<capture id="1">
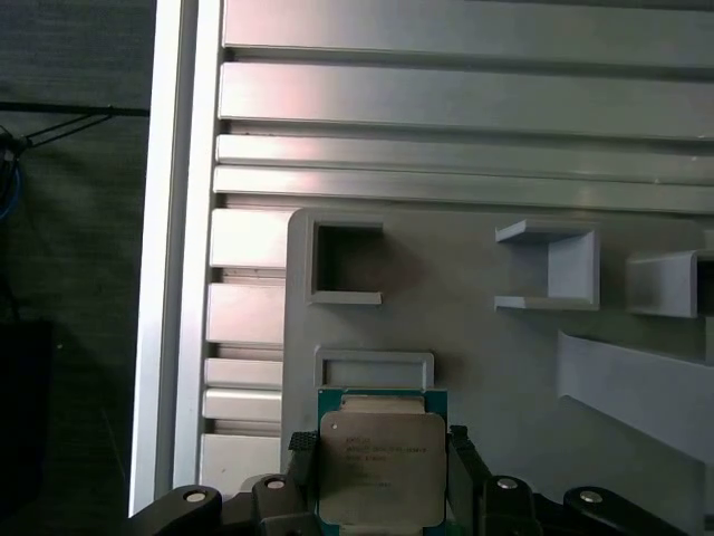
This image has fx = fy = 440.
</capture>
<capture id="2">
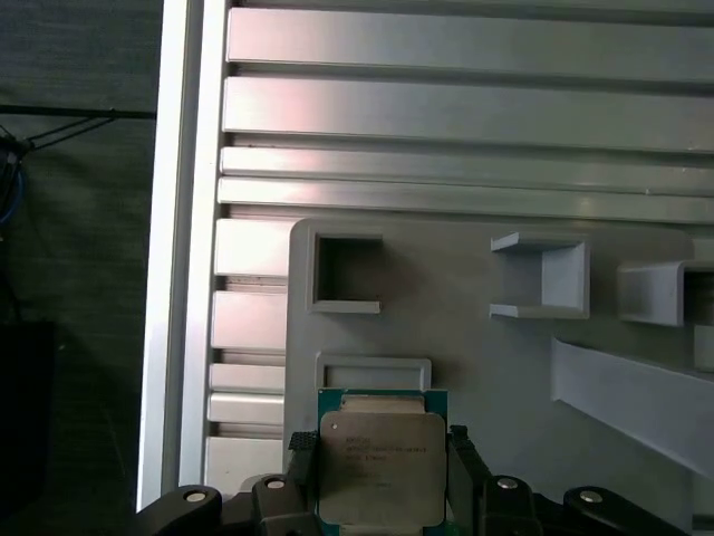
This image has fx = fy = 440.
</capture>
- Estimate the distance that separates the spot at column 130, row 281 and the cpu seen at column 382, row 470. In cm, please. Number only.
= 111.0
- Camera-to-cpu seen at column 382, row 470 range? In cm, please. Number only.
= 14.7
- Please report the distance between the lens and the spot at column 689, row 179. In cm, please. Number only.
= 24.3
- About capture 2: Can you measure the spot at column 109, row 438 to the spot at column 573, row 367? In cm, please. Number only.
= 117.4
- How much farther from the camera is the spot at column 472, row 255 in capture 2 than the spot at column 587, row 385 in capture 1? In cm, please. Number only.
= 3.4
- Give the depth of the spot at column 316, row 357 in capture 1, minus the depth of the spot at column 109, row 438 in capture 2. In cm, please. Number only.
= -86.2
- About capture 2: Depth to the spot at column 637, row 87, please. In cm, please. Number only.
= 24.7
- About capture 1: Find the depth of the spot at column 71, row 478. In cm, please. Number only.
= 106.6
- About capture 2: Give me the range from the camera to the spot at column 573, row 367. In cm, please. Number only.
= 21.6
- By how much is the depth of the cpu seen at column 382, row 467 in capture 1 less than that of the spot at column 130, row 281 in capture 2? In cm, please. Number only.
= 95.1
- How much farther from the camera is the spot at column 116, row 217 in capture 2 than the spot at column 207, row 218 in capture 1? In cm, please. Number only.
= 87.3
